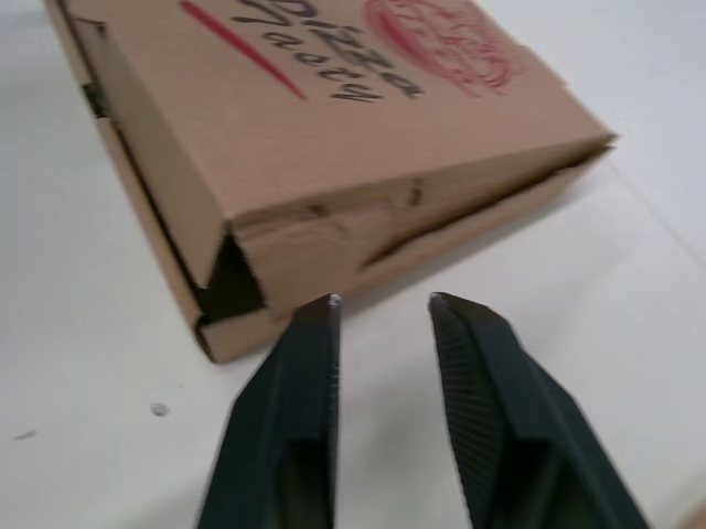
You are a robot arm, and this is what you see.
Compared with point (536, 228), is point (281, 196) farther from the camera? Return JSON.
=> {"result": false}
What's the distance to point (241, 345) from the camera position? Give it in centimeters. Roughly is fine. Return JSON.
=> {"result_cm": 13}
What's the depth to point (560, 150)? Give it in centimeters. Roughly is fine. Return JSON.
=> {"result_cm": 17}
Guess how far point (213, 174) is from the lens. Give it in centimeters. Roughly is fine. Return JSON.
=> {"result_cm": 10}
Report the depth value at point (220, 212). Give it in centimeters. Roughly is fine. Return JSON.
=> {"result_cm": 9}
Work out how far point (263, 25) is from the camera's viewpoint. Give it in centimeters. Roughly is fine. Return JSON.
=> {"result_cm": 15}
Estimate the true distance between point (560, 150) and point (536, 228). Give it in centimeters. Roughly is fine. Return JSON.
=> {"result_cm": 5}
